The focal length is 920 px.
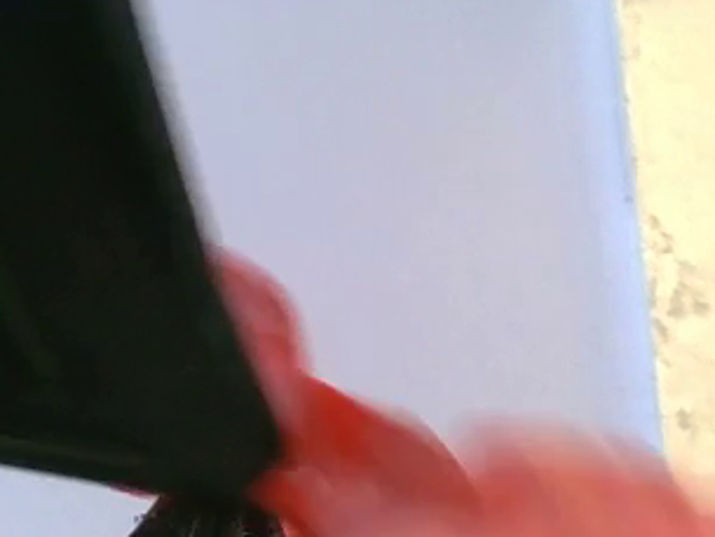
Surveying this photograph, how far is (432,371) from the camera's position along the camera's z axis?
23.32 inches

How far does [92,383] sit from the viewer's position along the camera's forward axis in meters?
0.100

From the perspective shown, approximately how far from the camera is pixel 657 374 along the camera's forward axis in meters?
0.585

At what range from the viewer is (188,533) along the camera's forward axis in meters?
0.105

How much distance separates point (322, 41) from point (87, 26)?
1.709ft

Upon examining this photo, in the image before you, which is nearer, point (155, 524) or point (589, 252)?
point (155, 524)

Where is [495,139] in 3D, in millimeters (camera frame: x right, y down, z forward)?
(89, -83, 614)

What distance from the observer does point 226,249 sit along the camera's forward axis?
0.566m

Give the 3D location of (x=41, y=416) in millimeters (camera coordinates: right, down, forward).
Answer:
(-35, 16, 97)

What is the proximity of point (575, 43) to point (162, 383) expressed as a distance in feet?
1.880

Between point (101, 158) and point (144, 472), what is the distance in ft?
0.124

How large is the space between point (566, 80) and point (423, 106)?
100mm

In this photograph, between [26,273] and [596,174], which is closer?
[26,273]

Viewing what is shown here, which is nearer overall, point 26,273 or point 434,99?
point 26,273

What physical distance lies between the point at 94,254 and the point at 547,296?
540mm

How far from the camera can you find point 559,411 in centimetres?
61.0

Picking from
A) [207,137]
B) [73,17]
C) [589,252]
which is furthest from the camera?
[589,252]

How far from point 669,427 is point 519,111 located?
22.3cm

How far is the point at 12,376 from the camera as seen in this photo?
0.094 m

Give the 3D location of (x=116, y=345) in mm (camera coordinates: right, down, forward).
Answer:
(-27, 9, 101)

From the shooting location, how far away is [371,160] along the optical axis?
59.4cm

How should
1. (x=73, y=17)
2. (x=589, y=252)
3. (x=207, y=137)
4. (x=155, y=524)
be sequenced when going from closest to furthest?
(x=73, y=17) < (x=155, y=524) < (x=207, y=137) < (x=589, y=252)

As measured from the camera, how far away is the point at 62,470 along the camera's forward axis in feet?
0.324
